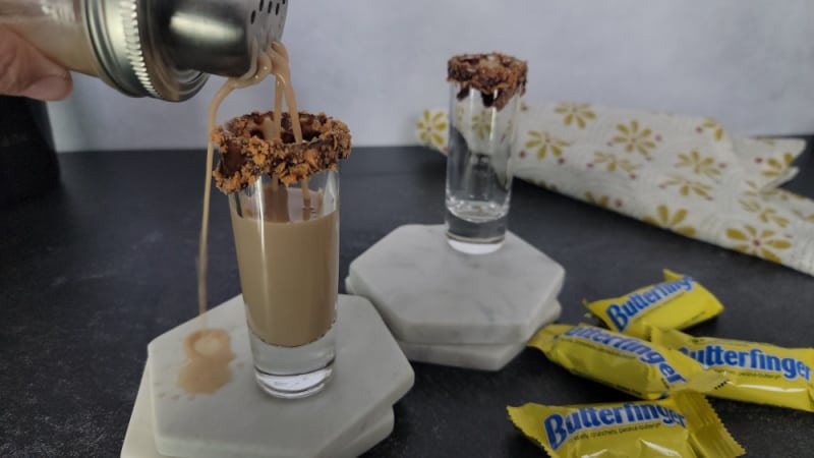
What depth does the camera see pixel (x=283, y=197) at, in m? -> Its depth is about 0.314 m.
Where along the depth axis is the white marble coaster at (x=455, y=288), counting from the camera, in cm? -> Depth: 41.4 cm.
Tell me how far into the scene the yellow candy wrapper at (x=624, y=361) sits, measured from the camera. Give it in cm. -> 36.2 cm or so.
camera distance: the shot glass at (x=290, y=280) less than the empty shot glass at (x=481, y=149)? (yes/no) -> yes
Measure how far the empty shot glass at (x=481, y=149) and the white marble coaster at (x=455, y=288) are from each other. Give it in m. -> About 0.077 m apart.
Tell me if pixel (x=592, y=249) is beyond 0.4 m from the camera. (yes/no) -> yes
